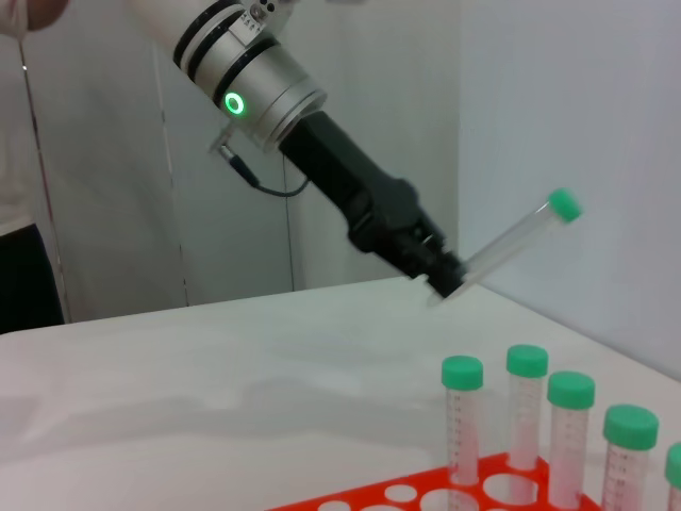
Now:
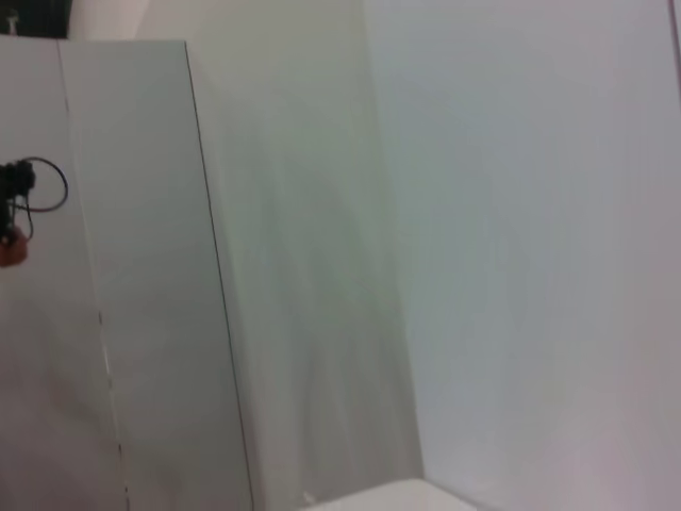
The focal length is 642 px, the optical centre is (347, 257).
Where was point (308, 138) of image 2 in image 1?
out of view
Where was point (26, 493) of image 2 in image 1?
[96, 261]
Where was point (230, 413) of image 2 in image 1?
[277, 215]
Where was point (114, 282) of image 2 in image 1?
[177, 79]
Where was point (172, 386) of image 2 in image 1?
[227, 185]
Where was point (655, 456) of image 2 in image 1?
[648, 248]
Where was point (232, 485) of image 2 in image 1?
[275, 277]
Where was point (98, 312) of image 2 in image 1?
[161, 106]
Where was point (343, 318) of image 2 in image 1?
[394, 130]
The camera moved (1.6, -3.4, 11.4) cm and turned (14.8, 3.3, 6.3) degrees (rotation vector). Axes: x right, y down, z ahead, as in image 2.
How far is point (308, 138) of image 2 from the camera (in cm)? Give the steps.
Same point in image 1: out of view, so can't triangulate
Depth by eye ≈ 117.8 cm
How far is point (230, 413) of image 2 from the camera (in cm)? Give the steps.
Same point in image 1: (277, 215)
Lens distortion: small
With the camera's turn undone = (277, 215) rotated by (-14.8, -3.3, -6.3) degrees = (243, 393)
Disparity in y = 393 − 413 = -20 px
Pixels from centre = 393 − 257 = 136 px
Depth = (focal length × move down − pixels from centre × move ahead) / disparity = (642 × (-3.4) − 136 × 11.4) / (-20) = (-2182.8 − 1550.4) / (-20) = -3733.2 / (-20) = 186.7 cm
